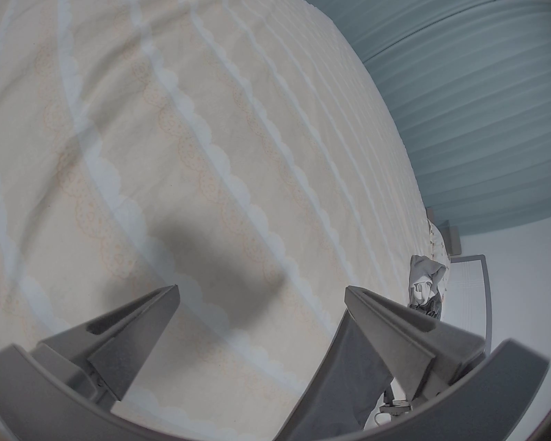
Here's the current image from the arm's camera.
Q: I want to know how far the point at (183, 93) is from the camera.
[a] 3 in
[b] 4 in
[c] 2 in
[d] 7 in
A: b
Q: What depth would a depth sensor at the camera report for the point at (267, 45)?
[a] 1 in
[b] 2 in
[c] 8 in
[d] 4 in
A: c
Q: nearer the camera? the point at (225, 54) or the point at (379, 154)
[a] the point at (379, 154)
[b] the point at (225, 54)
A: b
